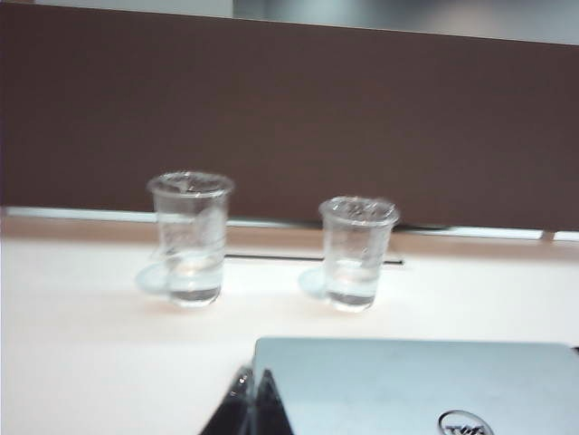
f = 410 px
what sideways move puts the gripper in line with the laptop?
Estimate: 9 cm to the right.
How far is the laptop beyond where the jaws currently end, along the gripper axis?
Estimated 18 cm.
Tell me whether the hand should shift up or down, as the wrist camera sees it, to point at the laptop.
Shift down.
